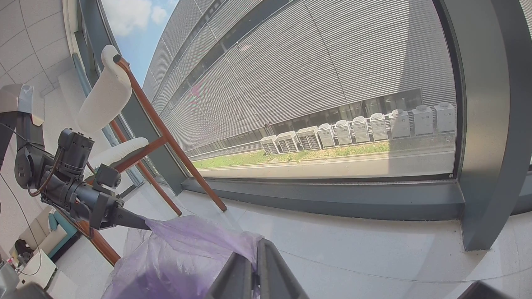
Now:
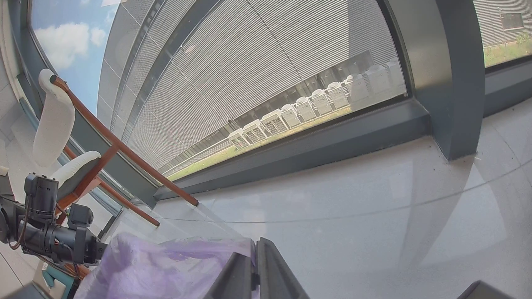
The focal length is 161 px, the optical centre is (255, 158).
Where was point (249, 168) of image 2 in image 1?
[284, 196]
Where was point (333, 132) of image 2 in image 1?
[372, 190]
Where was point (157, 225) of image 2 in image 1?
[179, 214]
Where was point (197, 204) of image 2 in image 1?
[224, 210]
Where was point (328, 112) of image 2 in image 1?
[372, 168]
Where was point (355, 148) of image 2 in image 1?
[388, 212]
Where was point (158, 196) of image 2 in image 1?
[185, 185]
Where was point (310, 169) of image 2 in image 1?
[341, 216]
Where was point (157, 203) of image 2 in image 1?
[182, 191]
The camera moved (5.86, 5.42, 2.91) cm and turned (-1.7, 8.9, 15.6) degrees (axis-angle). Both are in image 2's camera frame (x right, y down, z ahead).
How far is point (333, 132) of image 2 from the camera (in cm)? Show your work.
Same point in image 1: (372, 190)
Lens distortion: too large to triangulate
Depth ≈ 33.8 cm
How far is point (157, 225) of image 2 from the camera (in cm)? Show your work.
Same point in image 1: (179, 214)
Lens distortion: too large to triangulate
Depth ≈ 72.4 cm
